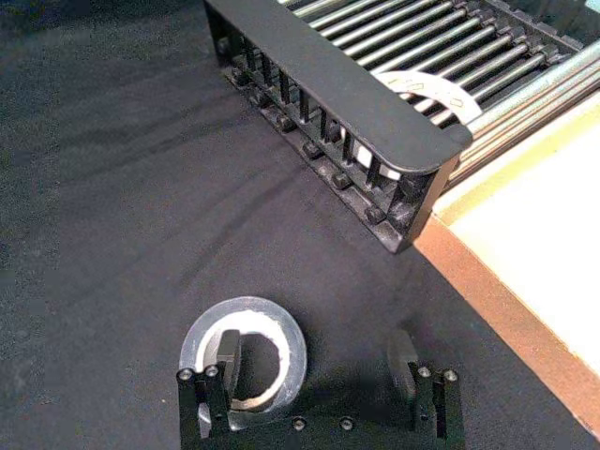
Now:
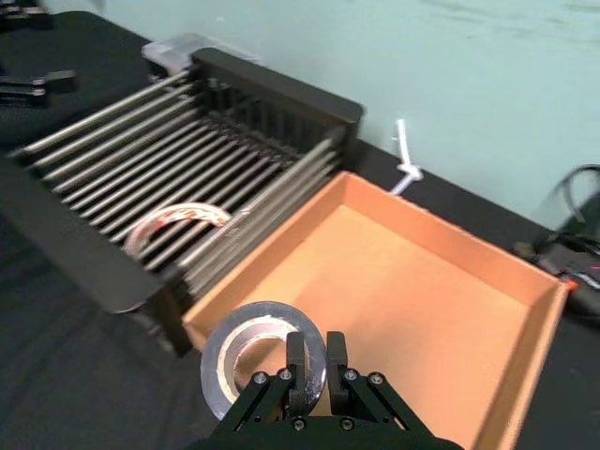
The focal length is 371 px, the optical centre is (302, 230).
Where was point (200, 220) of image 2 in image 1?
[424, 97]
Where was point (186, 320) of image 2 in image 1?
[434, 210]
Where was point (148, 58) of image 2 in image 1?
out of view
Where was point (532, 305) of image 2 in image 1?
out of view
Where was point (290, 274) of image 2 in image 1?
[537, 189]
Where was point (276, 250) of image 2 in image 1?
[538, 152]
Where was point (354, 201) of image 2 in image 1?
out of view
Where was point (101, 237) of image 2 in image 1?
[365, 71]
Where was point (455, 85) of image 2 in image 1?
out of view
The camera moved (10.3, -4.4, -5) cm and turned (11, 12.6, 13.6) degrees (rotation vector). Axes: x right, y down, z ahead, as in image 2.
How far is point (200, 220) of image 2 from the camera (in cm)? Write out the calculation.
Match in image 1: (424, 97)
Lens distortion: small
Without the rotation = (424, 97) rotated by (-11, -12.6, -13.6) degrees = (312, 163)
Parallax in x = 312 - 200 = 112 px
Pixels from centre = 312 - 302 = 10 px
Depth = (focal length * move right - pixels from centre * move ahead) / parallax = (371 * 10.3 - 10 * (-5)) / 112 = (3821.3 - (-50)) / 112 = 3871.3 / 112 = 34.6 cm
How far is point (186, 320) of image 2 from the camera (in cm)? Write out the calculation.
Match in image 1: (434, 210)
Lens distortion: small
Without the rotation = (434, 210) rotated by (-11, -12.6, -13.6) degrees = (348, 261)
Parallax in x = 348 - 186 = 162 px
Pixels from centre = 348 - 302 = 46 px
Depth = (focal length * move right - pixels from centre * move ahead) / parallax = (371 * 10.3 - 46 * (-5)) / 162 = (3821.3 - (-230)) / 162 = 4051.3 / 162 = 25.0 cm
